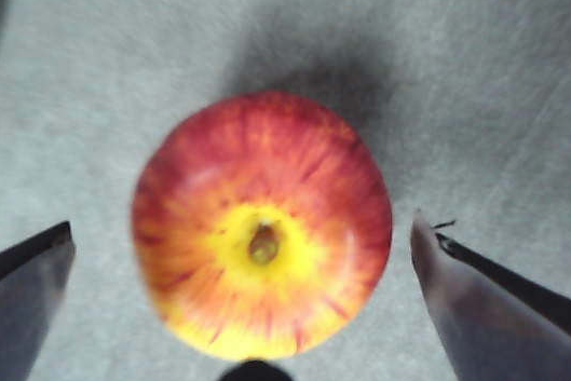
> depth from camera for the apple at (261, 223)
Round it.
5 inches
